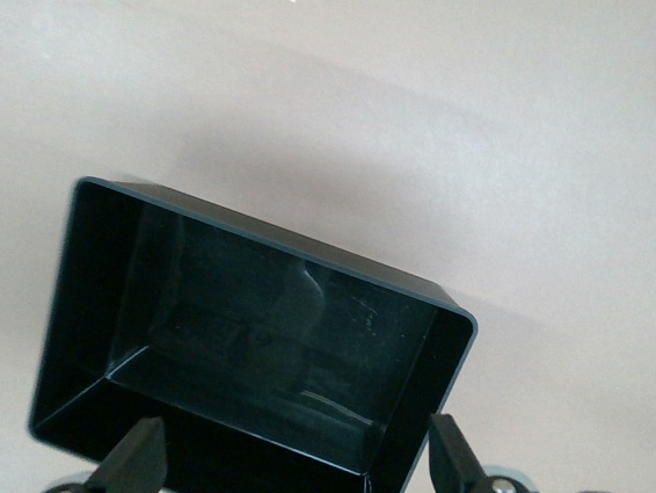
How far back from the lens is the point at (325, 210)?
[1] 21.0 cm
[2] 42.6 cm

2

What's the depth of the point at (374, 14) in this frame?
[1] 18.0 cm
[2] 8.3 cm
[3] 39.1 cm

3

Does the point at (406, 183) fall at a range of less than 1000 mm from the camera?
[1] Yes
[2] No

1

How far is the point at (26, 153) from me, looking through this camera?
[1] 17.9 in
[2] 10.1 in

1

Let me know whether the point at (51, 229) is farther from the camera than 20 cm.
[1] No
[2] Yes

2

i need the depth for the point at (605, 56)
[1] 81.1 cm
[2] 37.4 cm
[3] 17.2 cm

2

